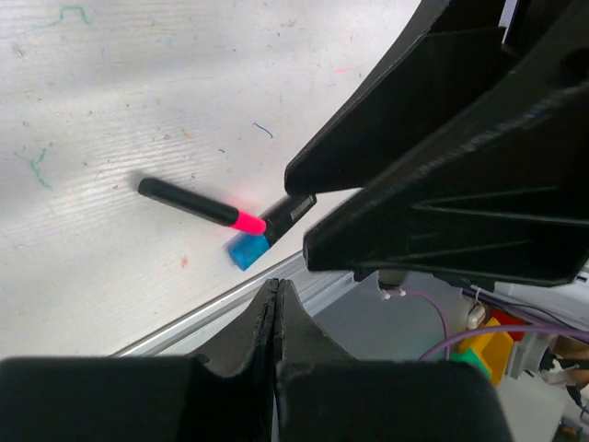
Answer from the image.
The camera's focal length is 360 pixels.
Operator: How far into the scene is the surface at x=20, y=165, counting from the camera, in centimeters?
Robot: 20.4 cm
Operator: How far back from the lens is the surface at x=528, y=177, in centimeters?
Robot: 8.9 cm
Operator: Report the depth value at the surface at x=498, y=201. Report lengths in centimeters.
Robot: 9.5 cm
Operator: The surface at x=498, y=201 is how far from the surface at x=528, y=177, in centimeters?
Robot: 0.9 cm
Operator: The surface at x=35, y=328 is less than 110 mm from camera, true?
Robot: no
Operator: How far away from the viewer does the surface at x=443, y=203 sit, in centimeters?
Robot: 9.7 cm
